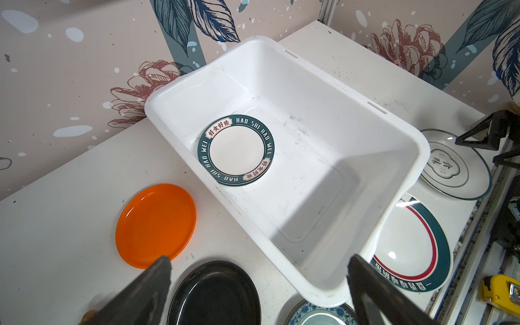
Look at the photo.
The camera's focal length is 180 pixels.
Suppose you trimmed away the right half of the picture. Would most of the white plastic bin at pixel [351, 157] remain?
no

Suppose the robot wants the white plastic bin at pixel [351, 157] to leave its view as fast as possible. Should it rotate the camera right or left?
left

